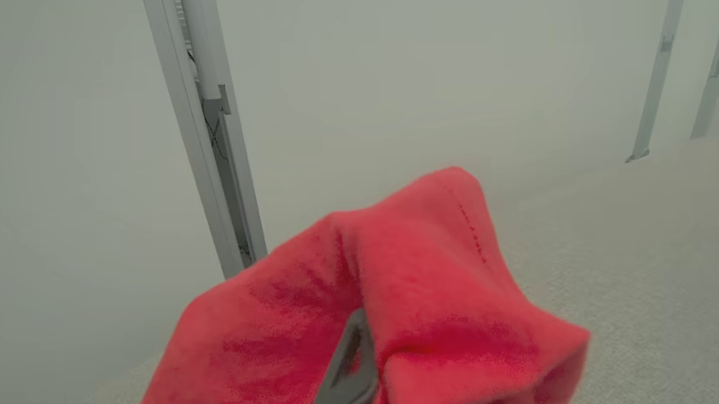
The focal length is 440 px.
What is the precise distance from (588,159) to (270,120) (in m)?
0.788

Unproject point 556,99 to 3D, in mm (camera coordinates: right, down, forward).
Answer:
(395, -202, 897)

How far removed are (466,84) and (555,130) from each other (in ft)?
0.944

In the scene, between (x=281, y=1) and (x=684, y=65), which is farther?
(x=684, y=65)

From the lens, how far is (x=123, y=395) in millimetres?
291

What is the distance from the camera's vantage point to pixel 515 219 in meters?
0.445

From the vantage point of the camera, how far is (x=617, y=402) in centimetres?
20.9

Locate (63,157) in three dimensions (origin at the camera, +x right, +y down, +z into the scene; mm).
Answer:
(-314, -45, 482)

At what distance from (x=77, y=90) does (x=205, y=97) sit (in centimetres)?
13.1

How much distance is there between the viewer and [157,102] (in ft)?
1.717

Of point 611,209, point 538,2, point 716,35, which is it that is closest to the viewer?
point 611,209

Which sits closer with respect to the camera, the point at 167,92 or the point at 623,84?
the point at 167,92

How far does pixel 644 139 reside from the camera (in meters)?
1.138

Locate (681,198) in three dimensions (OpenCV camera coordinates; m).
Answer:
(0.344, -0.005, 0.451)

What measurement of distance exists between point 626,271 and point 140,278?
0.544 meters

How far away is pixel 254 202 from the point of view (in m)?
0.623

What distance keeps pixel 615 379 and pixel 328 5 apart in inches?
21.56

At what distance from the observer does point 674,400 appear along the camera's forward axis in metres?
0.206

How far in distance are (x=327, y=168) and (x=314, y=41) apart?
16.9 centimetres

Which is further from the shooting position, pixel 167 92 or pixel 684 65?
pixel 684 65

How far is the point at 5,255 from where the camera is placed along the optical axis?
469 millimetres

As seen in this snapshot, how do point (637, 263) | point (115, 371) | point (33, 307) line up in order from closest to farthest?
point (637, 263) < point (33, 307) < point (115, 371)

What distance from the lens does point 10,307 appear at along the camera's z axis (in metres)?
0.480
